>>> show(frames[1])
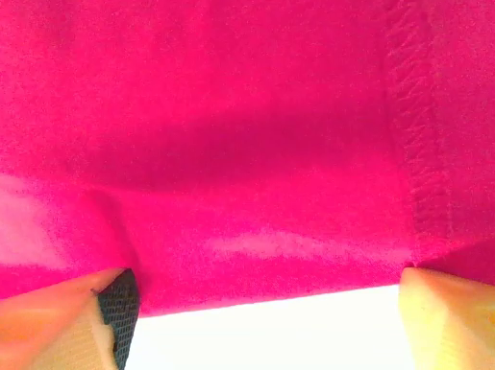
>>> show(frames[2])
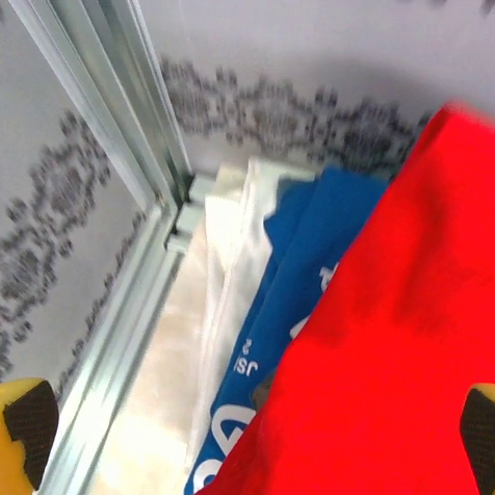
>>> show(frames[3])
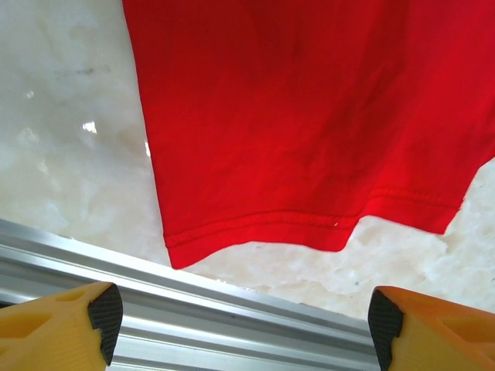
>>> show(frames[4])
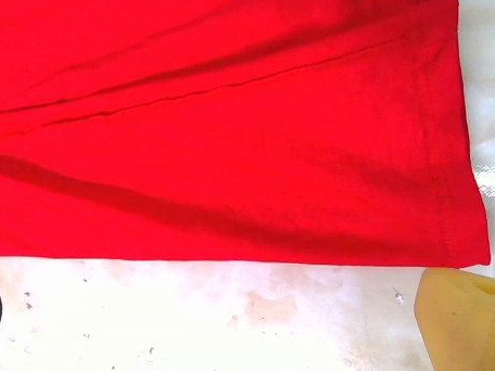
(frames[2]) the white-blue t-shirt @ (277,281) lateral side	right
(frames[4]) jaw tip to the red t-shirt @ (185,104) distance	6.7 inches
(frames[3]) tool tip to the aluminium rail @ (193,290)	3.4 inches
